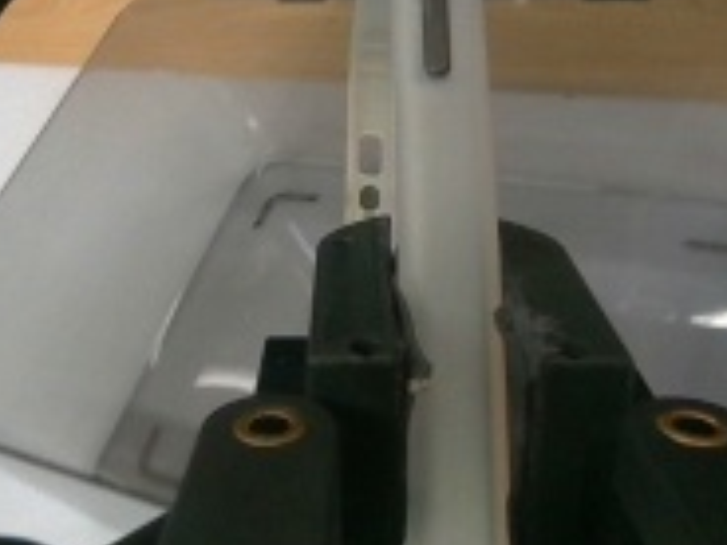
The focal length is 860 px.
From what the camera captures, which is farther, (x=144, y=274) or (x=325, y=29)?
(x=144, y=274)

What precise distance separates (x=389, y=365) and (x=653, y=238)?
0.781 ft

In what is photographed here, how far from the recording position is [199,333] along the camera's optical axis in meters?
0.34

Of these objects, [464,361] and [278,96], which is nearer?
[464,361]

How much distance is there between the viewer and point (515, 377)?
0.08m

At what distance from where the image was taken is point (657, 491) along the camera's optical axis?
0.221 feet

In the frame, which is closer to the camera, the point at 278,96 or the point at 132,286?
the point at 132,286

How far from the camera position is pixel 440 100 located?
103 millimetres

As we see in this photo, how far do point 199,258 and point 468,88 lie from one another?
0.869ft

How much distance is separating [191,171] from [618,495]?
28.6 centimetres

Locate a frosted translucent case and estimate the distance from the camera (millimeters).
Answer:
(436, 171), 98 millimeters

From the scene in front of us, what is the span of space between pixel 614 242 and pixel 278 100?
14.4cm

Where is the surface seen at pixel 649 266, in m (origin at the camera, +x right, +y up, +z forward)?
(0.096, 0.002, 0.290)

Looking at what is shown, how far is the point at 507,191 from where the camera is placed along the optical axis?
32.6cm

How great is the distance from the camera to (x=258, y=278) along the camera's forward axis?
1.121 feet

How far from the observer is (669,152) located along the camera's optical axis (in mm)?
312

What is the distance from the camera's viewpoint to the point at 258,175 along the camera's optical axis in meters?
0.37

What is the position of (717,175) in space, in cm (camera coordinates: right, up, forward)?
(12.3, 3.4, 30.0)
